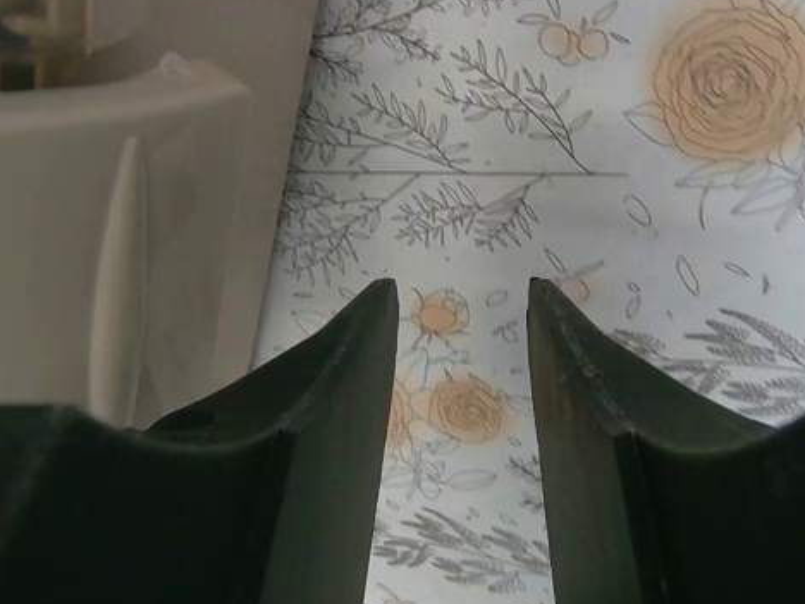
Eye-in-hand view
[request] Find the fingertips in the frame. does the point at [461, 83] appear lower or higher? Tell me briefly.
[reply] The point at [461, 83] is higher in the frame.
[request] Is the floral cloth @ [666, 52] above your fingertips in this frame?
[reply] Yes.
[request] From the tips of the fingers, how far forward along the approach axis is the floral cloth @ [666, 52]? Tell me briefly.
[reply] 2.6 inches more.
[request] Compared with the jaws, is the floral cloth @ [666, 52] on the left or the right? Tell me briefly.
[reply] Looks like right.
